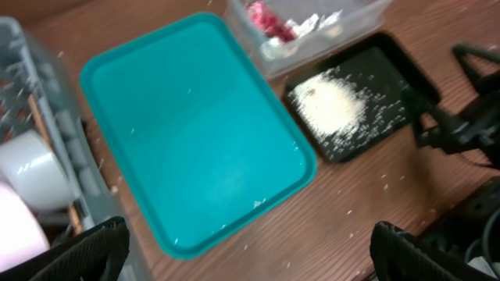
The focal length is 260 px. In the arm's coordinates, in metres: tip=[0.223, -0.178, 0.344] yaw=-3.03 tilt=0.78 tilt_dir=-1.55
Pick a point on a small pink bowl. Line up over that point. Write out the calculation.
Small pink bowl: pixel (23, 239)
Going straight down, the gripper lands at: (230, 226)
Offset right in the picture ≈ -0.244 m
Offset up in the picture ≈ -0.017 m
Picture right, in the arm's axes = (cos(yaw), sin(yaw)) = (cos(-3.03), sin(-3.03)) = (-0.994, -0.111)
Picture up, in the arm's axes = (-sin(yaw), cos(yaw)) = (0.111, -0.994)
Move = offset right × picture right + offset up × picture up = -0.244 × (-0.994, -0.111) + (-0.017) × (0.111, -0.994) = (0.241, 0.044) m
Goal = tip + move = (0.223, -0.178) + (0.241, 0.044) = (0.464, -0.134) m
Distance to move = √(0.241² + 0.044²) = 0.245 m
Lined up before moving (within 0.02 m)? 0.245 ≥ 0.02, so no
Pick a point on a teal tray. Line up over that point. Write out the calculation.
Teal tray: pixel (212, 151)
Going straight down, the gripper lands at: (230, 226)
Offset right in the picture ≈ -0.035 m
Offset up in the picture ≈ 0.129 m
Picture right, in the arm's axes = (cos(yaw), sin(yaw)) = (cos(-3.03), sin(-3.03)) = (-0.994, -0.111)
Picture up, in the arm's axes = (-sin(yaw), cos(yaw)) = (0.111, -0.994)
Move = offset right × picture right + offset up × picture up = -0.035 × (-0.994, -0.111) + 0.129 × (0.111, -0.994) = (0.049, -0.124) m
Goal = tip + move = (0.223, -0.178) + (0.049, -0.124) = (0.272, -0.302) m
Distance to move = √(0.049² + (-0.124)²) = 0.133 m
Lined up before moving (within 0.02 m)? 0.133 ≥ 0.02, so no
